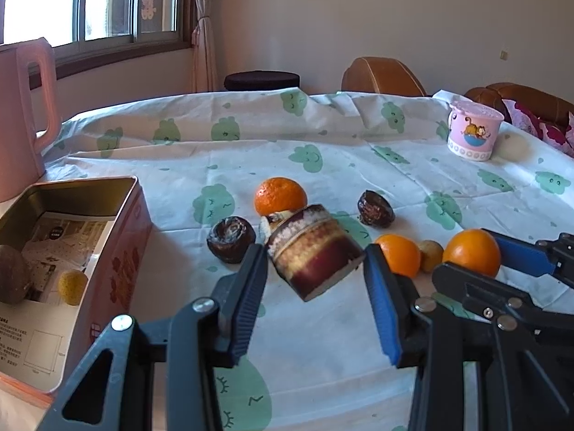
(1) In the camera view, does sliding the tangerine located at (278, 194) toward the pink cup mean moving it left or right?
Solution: Right
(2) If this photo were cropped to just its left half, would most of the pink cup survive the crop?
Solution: No
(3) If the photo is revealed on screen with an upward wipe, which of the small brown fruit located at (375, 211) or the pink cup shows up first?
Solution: The small brown fruit
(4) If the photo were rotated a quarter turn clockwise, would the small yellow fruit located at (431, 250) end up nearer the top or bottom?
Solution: Bottom
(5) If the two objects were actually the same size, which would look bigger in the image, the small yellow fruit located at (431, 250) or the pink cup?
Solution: The small yellow fruit
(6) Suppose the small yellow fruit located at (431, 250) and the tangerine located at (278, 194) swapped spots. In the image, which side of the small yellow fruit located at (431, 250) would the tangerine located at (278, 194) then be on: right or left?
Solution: Right
